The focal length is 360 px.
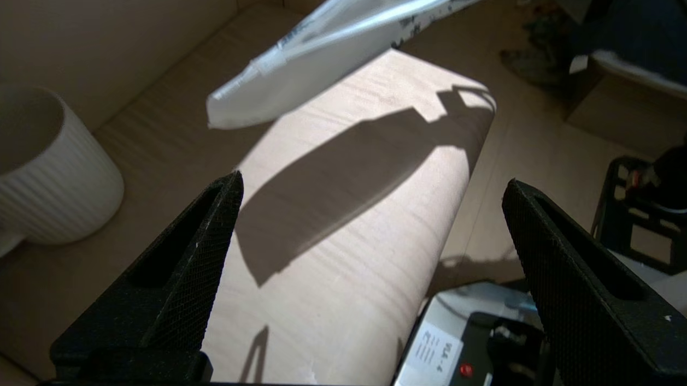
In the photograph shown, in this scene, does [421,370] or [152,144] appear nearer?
[152,144]

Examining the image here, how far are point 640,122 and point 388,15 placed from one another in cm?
149.0

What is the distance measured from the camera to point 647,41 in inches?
40.47

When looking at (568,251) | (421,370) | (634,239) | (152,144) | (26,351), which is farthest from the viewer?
(421,370)

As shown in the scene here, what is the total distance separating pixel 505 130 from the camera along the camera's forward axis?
4.557 ft

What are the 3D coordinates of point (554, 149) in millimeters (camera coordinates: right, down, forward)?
(812, -167, 1362)

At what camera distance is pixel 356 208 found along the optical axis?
33.4 cm

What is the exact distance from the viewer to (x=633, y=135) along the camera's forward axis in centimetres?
132.7

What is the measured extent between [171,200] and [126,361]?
0.952 ft

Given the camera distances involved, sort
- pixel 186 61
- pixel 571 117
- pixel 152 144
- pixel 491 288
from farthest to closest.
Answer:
pixel 571 117, pixel 491 288, pixel 186 61, pixel 152 144

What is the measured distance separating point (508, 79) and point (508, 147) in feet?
1.230

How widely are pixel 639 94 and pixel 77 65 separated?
1.541m

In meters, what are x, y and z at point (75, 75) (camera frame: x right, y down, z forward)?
(-0.240, -0.106, 0.314)

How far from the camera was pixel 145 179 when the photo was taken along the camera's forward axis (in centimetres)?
33.2

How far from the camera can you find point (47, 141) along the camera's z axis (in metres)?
0.263

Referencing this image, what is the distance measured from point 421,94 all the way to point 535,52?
1.538m

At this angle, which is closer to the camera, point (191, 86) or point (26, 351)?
point (26, 351)

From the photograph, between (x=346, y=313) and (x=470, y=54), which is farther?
(x=470, y=54)

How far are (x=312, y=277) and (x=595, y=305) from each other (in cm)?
24.0

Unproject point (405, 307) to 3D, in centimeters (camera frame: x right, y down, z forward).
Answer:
(5.2, 9.7, 29.7)

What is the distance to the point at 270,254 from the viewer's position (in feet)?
0.995

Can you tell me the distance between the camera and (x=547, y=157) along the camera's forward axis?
1342mm

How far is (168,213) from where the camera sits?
0.316m
